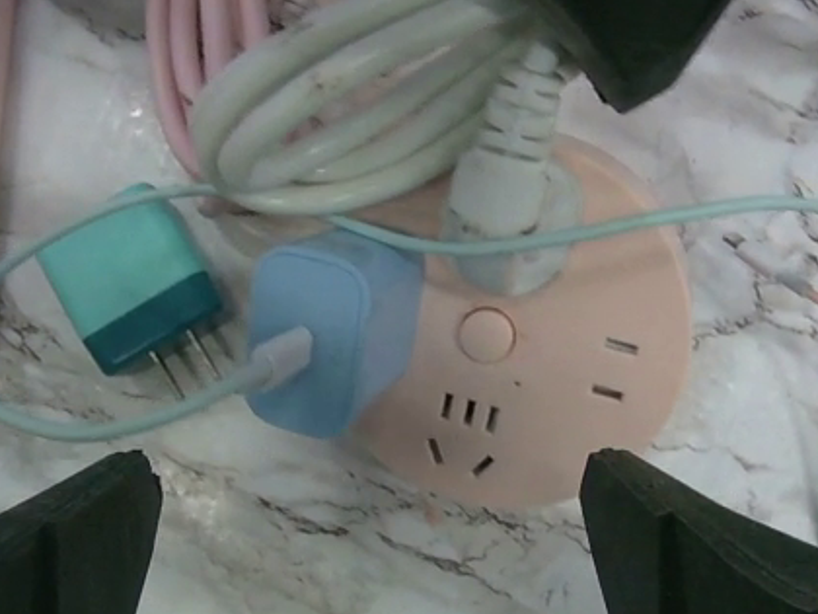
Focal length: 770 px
> Based on this photo, does the teal plug appear left of the end effector?
yes
> Which way must the small blue adapter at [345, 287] move to reach the teal plug, left or right?
left
